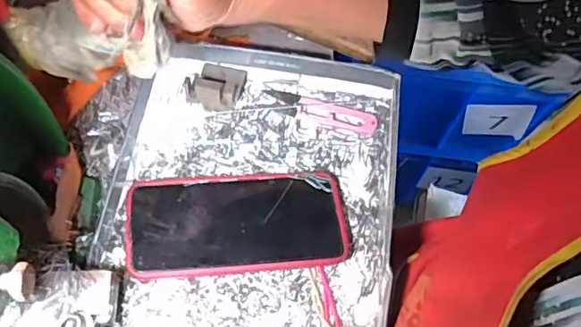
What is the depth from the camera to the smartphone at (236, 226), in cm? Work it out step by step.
Edge pixels: (125, 232), (346, 216)
Actual span across the line of sight ≈ 16.7 cm
Span in the image = √((346 - 125)² + (232 - 216)²) = 222 px
Focal length ≈ 560 px
Distance from the camera = focal length · actual span / span in the image = 560 · 16.7 / 222 = 42.1 cm
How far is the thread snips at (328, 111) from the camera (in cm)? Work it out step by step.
Edge pixels: (264, 92), (378, 121)
Actual span across the line of sight ≈ 10.3 cm
Span in the image = √((378 - 264)² + (121 - 92)²) = 118 px
Distance from the camera = focal length · actual span / span in the image = 560 · 10.3 / 118 = 48.9 cm
